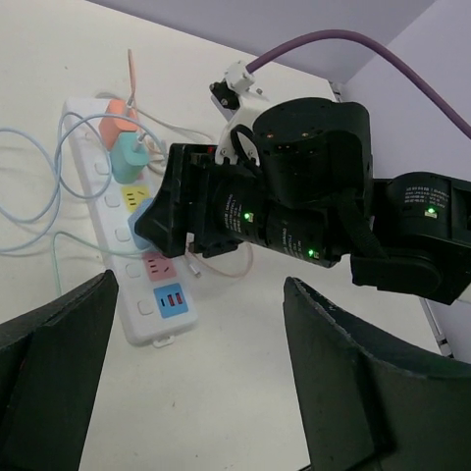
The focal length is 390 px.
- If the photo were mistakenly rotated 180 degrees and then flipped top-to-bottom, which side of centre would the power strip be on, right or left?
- Right
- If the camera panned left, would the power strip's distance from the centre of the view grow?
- No
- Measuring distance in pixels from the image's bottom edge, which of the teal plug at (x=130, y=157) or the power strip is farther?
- The teal plug
